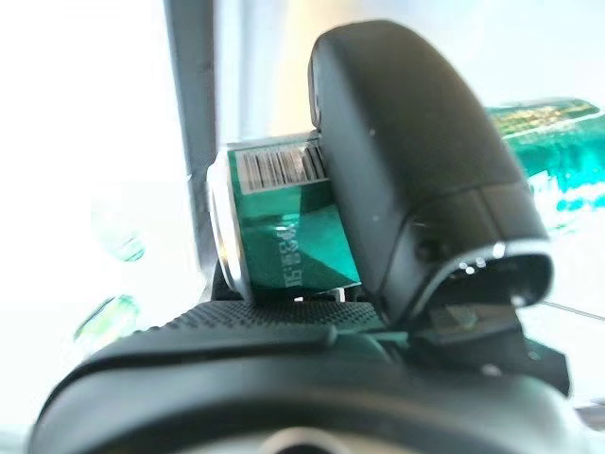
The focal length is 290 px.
Q1. The spot at 292,104 is how far from the camera? Roughly is fine.
A1. 32 centimetres.

Q2. At what distance from the camera does the spot at 303,61 appear? Roughly is fine.
A2. 29 centimetres.

Q3. How far is the spot at 65,343 from where the picture was taken? Roughly is fine.
A3. 49 centimetres.

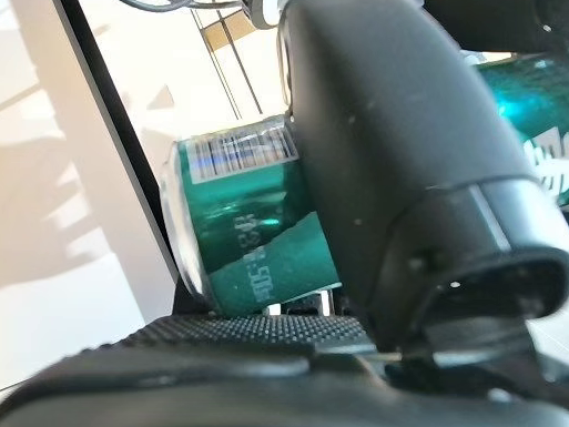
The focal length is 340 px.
Q4. The spot at 117,233 is how far from the camera? Roughly is fine.
A4. 29 centimetres.

Q5. At what distance from the camera does the spot at 138,287 appear? Roughly is fine.
A5. 29 centimetres.

Q6. How far is the spot at 135,83 from where the picture was taken? Roughly is fine.
A6. 27 centimetres.

